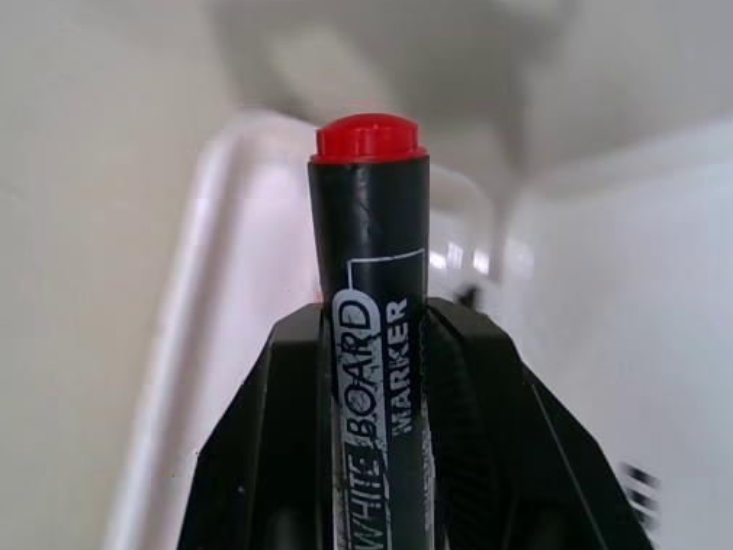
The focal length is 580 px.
Q: Who's closer to the camera, the spot at pixel (603, 486) or the spot at pixel (177, 315)?
A: The spot at pixel (603, 486)
Q: What distance separates the spot at pixel (260, 186) from the camera, in millimeters?
A: 170 millimetres
Q: Estimate the distance that separates the spot at pixel (510, 142) and the spot at pixel (209, 341). [millimeters]
A: 126 millimetres
Q: Distance of the spot at pixel (414, 196) from the lens, in millimeters?
A: 90 millimetres
Q: I'd like the distance from the camera to the spot at pixel (214, 244). [millimeters]
A: 162 millimetres
Q: For this image, is the spot at pixel (209, 341) less than 200 millimetres away from the camera? (yes/no)
A: Yes
Q: Is the spot at pixel (510, 142) less than 500 millimetres from the camera? (yes/no)
A: Yes
